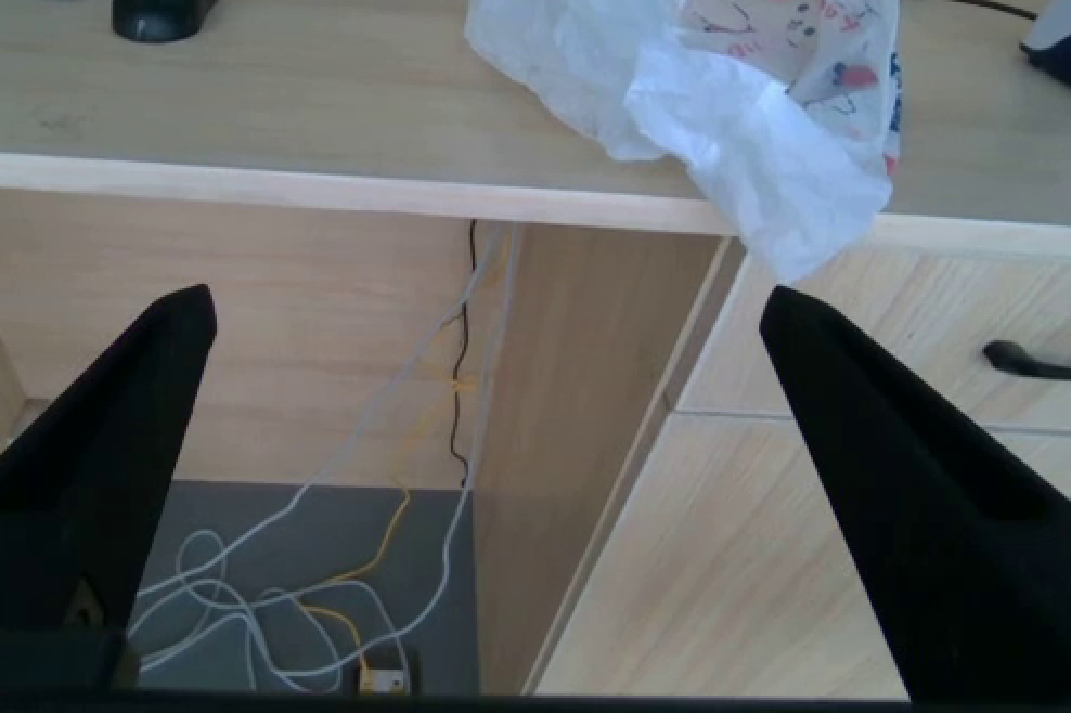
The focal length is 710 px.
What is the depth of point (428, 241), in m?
0.893
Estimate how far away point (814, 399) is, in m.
0.119
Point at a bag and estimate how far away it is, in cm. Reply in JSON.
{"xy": [738, 87], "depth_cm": 26.0}
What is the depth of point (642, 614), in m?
0.612
